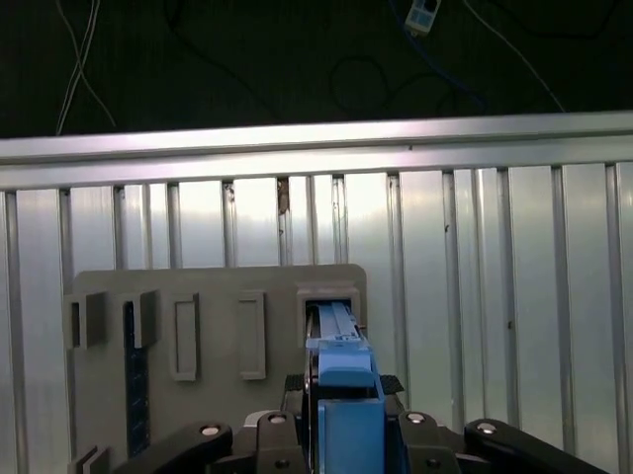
distance camera the spot at pixel (x=575, y=419)
about 27.8 cm
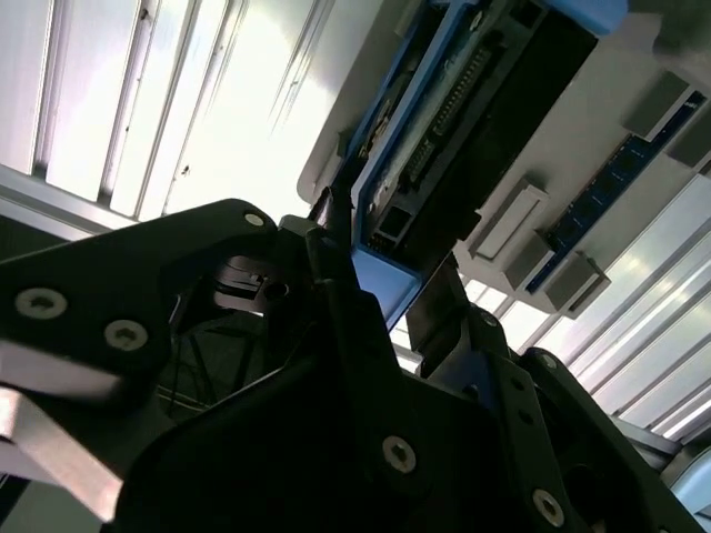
distance camera the spot at pixel (x=179, y=76)
about 24.1 cm
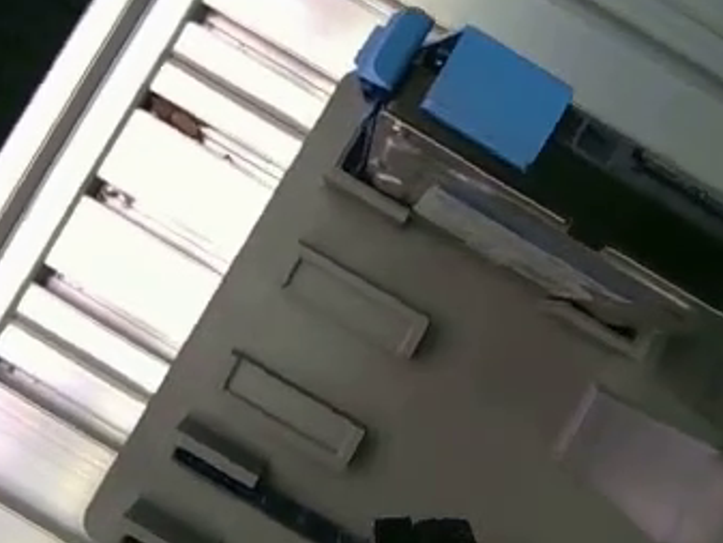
distance camera the spot at pixel (x=279, y=411)
about 31.5 cm
